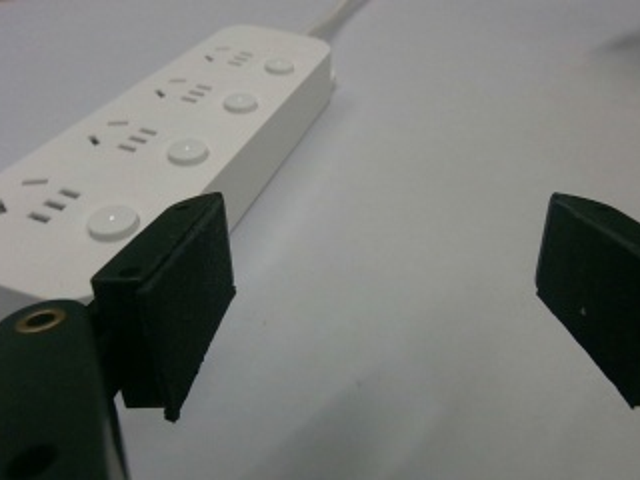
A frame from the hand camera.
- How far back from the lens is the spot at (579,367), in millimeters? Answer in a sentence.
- Along the camera's viewing axis, the spot at (579,367) is 142 mm out.
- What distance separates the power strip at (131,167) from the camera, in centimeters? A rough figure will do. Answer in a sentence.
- Looking through the camera, the power strip at (131,167) is about 16 cm away.
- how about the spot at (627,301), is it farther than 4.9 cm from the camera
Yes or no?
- yes
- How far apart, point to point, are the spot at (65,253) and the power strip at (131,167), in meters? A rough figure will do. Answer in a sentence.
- The vector from the spot at (65,253) to the power strip at (131,167) has a length of 0.04 m.
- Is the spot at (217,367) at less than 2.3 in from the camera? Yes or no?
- no
